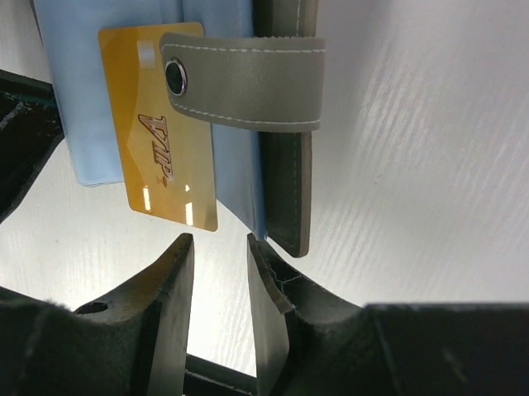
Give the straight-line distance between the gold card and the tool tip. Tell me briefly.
I estimate 45 mm.
